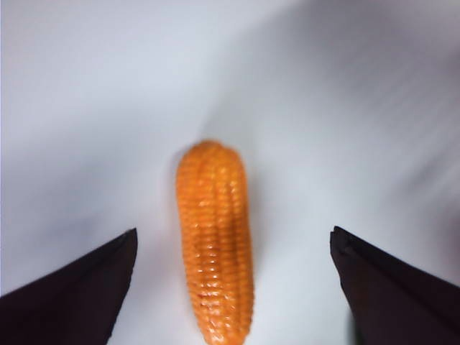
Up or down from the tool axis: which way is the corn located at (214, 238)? Down.
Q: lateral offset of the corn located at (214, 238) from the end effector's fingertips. Left 13 millimetres.
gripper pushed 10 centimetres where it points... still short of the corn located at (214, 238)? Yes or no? No.
